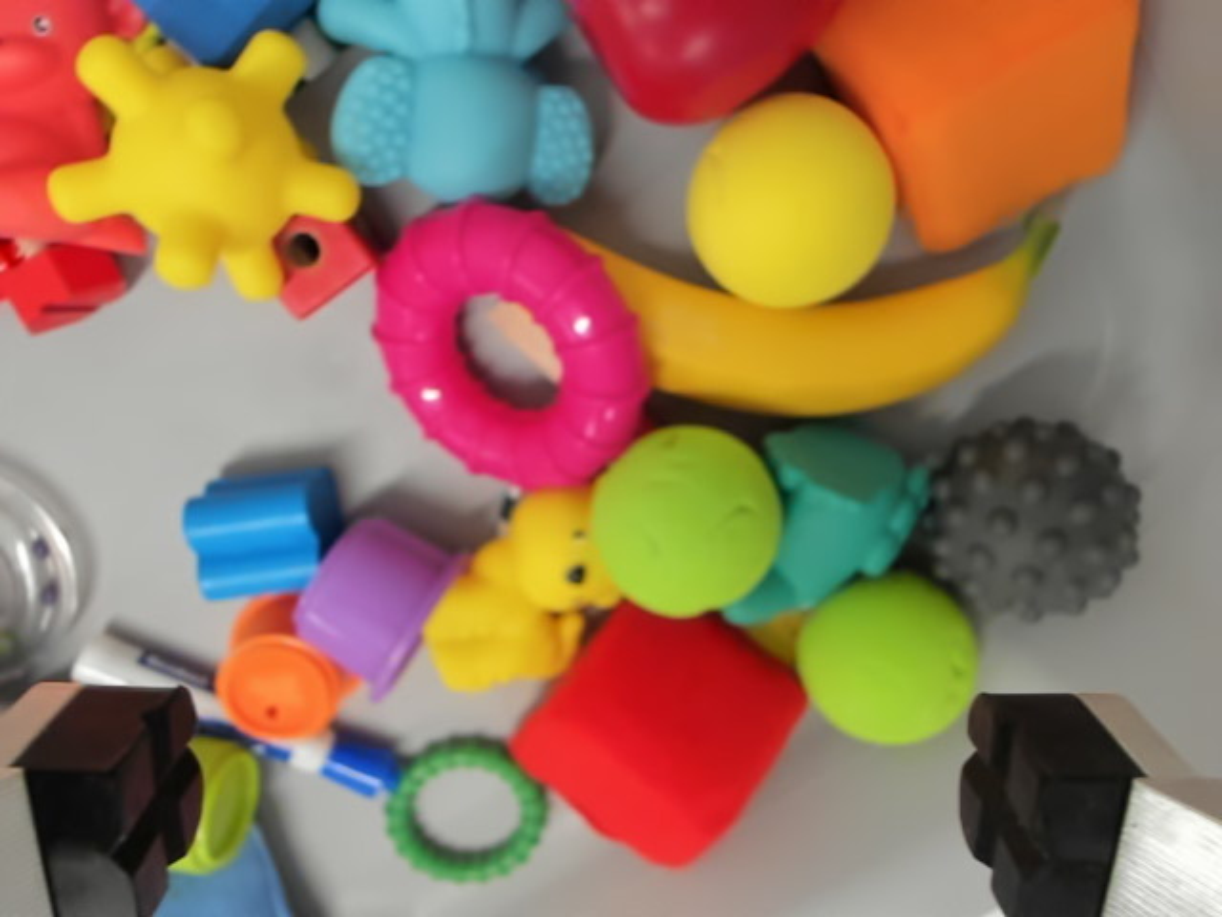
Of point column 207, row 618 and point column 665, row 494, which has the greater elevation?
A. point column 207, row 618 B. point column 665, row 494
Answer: B. point column 665, row 494
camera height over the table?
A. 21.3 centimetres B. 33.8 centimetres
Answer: B. 33.8 centimetres
